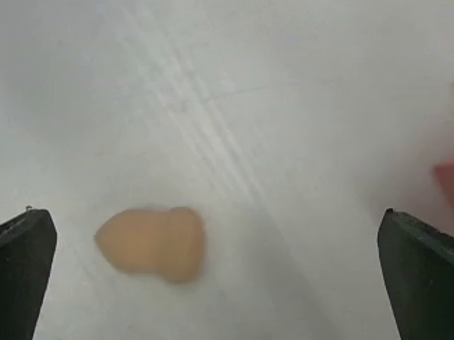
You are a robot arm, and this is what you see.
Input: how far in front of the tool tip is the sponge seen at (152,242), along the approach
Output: Roughly 0.057 m ahead of the tips.
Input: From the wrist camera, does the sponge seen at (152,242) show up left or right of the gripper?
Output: Easy: left.
